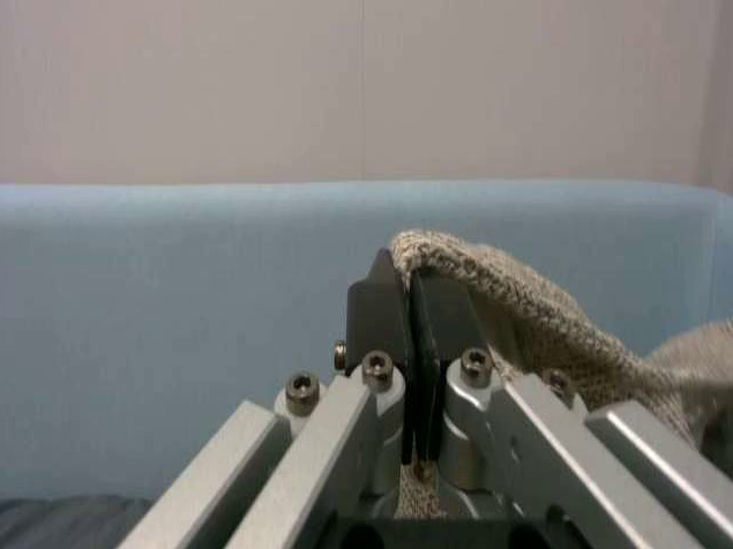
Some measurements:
From the camera, how far is the spot at pixel (52, 449) (centimetres)? Answer: 57.9
Distance from camera to the garment at (505, 298): does it exceed 24 centimetres? Write 1 for yes and 0 for no. Answer: 0
camera to the spot at pixel (364, 293) distance pls
Answer in centimetres. Answer: 11.8
Is the spot at pixel (139, 278) nearer the camera than the spot at pixel (675, 119), or is it the reverse? Answer: spot at pixel (139, 278)
The spot at pixel (248, 194) nearer to the lens than the spot at pixel (591, 38)? Write 1 for yes and 0 for no. Answer: 1
How far do you reckon the garment at (505, 298) is from the spot at pixel (248, 194) (centimetres)? Answer: 53.0
Camera-to-spot at pixel (200, 253) range (centimetres)? Answer: 57.1
Distance of the spot at pixel (52, 449) relative to the spot at pixel (139, 278) (centimetres)? Answer: 25.1
